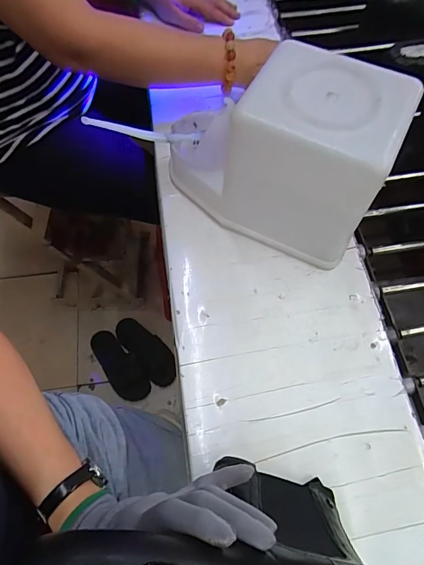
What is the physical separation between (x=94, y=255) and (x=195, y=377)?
709 mm

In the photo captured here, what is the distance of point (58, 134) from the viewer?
0.613 meters

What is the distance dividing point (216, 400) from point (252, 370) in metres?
0.049

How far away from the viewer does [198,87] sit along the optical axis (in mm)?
539

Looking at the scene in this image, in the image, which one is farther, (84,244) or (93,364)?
(93,364)

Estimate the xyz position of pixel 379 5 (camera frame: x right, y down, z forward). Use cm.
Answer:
(29.3, -48.5, 70.1)

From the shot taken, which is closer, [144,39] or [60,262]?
[144,39]

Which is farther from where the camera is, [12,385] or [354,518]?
[354,518]

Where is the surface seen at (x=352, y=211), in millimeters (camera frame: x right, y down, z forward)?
(133, -67, 370)

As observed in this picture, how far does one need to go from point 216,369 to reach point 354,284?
0.190m

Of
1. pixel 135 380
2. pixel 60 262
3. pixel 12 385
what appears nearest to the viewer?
pixel 12 385

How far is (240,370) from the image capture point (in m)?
0.405

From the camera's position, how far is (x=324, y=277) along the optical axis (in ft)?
1.506

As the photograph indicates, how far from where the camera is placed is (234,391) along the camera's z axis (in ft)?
1.297

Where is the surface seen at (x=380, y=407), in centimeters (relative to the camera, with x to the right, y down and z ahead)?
(17.3, 12.8, 39.3)

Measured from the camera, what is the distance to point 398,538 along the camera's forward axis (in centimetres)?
34.2

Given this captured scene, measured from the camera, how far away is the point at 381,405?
394 millimetres

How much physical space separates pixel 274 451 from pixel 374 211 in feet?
1.188

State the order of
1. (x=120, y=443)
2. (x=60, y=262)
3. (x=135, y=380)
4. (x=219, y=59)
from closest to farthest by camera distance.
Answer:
1. (x=120, y=443)
2. (x=219, y=59)
3. (x=135, y=380)
4. (x=60, y=262)

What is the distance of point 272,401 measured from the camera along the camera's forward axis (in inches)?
15.49

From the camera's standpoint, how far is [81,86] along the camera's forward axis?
0.595 meters

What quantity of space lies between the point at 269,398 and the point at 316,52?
1.129 ft

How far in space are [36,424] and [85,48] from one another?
42.0 cm
